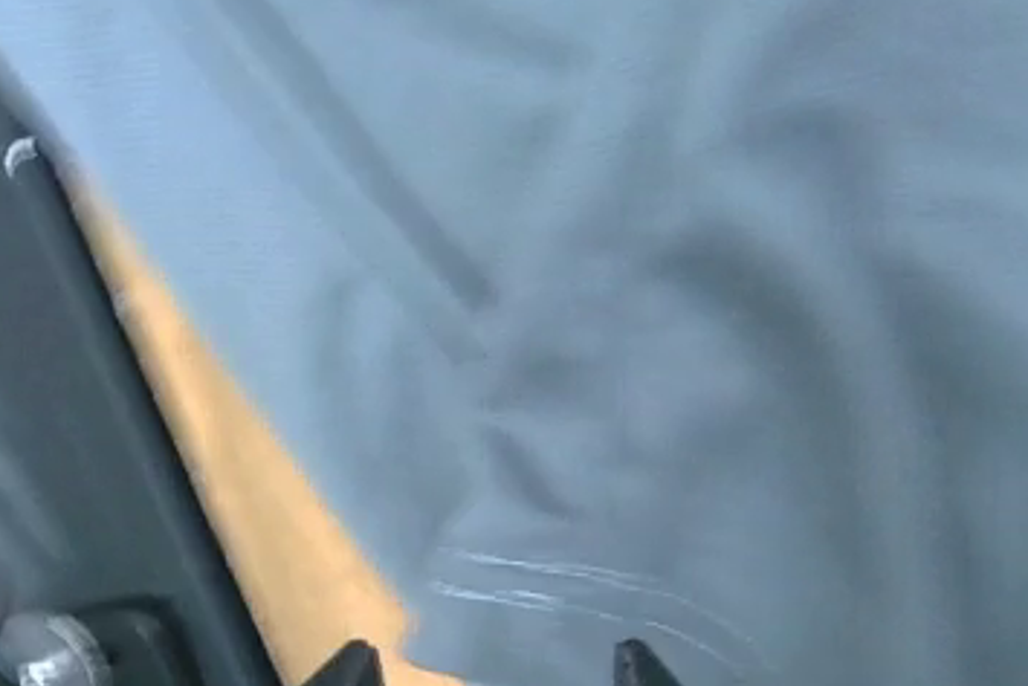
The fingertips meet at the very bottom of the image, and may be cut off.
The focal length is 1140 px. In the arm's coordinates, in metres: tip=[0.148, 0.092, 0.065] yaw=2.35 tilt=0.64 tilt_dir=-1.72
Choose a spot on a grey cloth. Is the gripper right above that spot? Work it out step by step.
Grey cloth: at (855, 261)
Where the gripper would land: (637, 518)
Error right in the image ≈ 0.033 m
Error up in the image ≈ 0.046 m
Image right, in the arm's axes = (cos(yaw), sin(yaw)) = (cos(2.35), sin(2.35)) = (-0.703, 0.711)
Image up, in the arm's axes = (-sin(yaw), cos(yaw)) = (-0.711, -0.703)
Move = error right · image right + error up · image up = 0.033 · (-0.703, 0.711) + 0.046 · (-0.711, -0.703) = (-0.056, -0.009) m
Target = tip + move = (0.148, 0.092) + (-0.056, -0.009) = (0.092, 0.083) m
Length of the move = √((-0.056)² + (-0.009)²) = 0.057 m
Lined up (within 0.02 m)? 0.057 ≥ 0.02, so no
